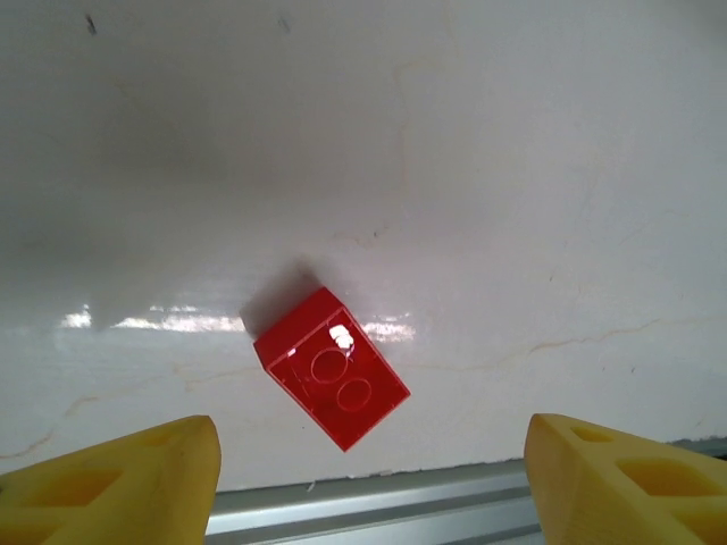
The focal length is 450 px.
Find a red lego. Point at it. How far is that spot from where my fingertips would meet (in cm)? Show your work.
Where the fingertips would meet: pixel (371, 438), depth ~ 9.4 cm
Red lego: pixel (319, 354), depth ~ 14.1 cm
Forward = object depth - fingertip depth = 14.1 - 9.4 = 4.7 cm
Right of the fingertips ~ -1.6 cm
Down from the fingertips ~ -0.9 cm
Distance = sqrt(forward**2 + right**2 + down**2) = sqrt(4.7**2 + (-1.6)**2 + (-0.9)**2) = 5.0 cm
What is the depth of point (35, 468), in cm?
7.0
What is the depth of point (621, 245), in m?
0.22
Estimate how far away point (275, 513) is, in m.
0.18
